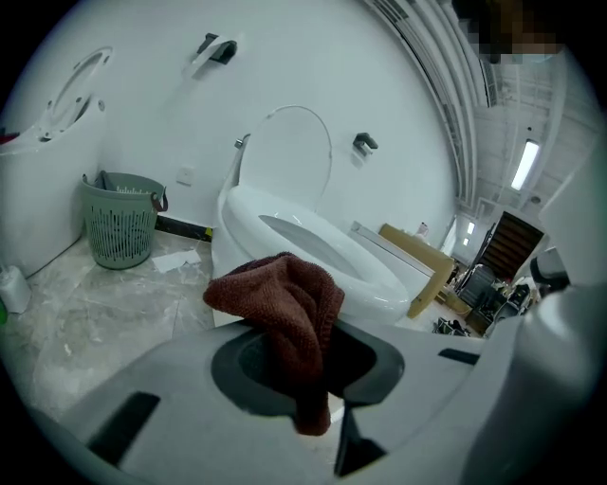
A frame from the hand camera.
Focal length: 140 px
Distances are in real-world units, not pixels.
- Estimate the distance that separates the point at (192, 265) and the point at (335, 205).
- ~1050mm
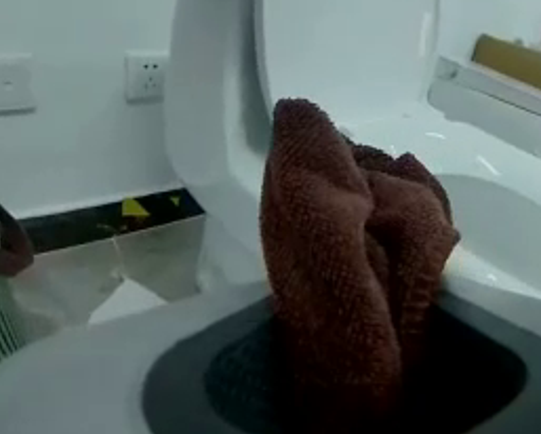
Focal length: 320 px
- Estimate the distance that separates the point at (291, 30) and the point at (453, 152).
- ~262mm
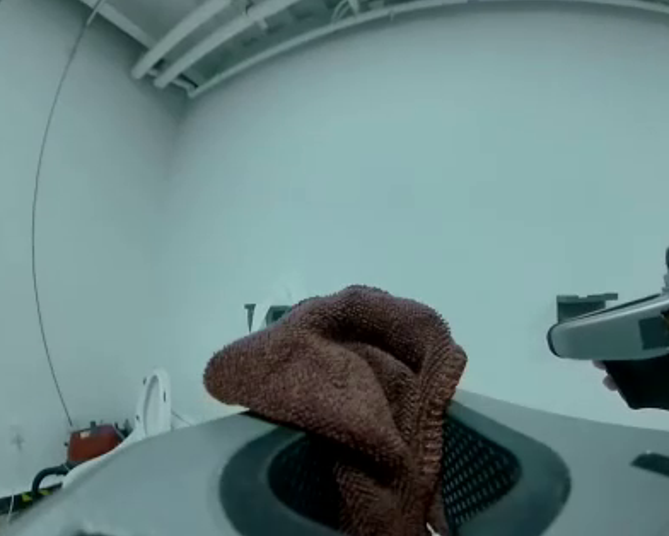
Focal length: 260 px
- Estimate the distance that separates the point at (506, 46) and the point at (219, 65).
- ~2058mm
